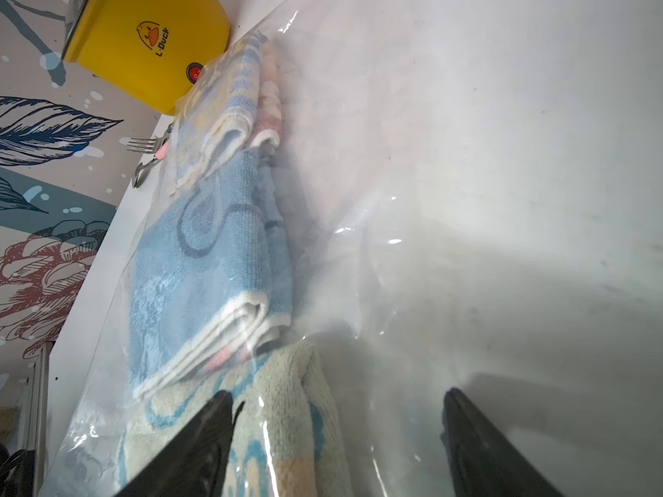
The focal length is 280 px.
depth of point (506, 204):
0.102 m.
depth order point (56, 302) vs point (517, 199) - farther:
Point (56, 302).
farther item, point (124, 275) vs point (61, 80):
Point (61, 80).
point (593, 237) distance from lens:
0.084 m.
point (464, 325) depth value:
0.101 m.
